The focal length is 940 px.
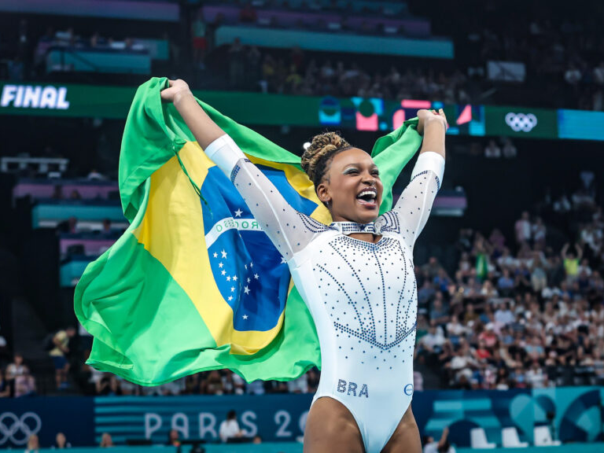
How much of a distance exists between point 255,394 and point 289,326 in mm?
10044

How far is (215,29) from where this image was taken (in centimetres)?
2401

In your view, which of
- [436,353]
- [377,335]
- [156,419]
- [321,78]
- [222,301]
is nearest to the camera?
[377,335]

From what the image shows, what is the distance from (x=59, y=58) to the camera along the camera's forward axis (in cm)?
2068

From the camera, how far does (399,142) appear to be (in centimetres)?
547

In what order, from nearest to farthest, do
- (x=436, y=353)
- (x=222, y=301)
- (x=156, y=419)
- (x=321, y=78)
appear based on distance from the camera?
(x=222, y=301)
(x=156, y=419)
(x=436, y=353)
(x=321, y=78)

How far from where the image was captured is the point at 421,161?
194 inches

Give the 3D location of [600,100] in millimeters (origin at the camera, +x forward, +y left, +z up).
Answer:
(22777, -7247, 3065)

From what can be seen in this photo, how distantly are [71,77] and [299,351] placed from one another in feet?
53.0

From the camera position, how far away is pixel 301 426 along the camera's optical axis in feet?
48.7

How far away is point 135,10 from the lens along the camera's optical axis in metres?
25.6

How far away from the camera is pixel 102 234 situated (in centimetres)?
1912

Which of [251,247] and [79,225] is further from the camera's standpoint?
[79,225]

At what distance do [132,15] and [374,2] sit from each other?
7.36 m

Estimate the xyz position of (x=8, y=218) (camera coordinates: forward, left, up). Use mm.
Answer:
(21438, 6635, 187)

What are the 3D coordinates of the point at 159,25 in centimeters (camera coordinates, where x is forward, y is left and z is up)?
(2581, 389, 548)

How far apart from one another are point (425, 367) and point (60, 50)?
10501mm

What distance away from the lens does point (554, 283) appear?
20.8 metres

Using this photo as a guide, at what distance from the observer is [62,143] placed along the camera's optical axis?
23.5 meters

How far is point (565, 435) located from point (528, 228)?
801 cm

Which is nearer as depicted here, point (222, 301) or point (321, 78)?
point (222, 301)

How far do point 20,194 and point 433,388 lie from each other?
9.76 metres

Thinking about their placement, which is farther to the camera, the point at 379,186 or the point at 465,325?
the point at 465,325
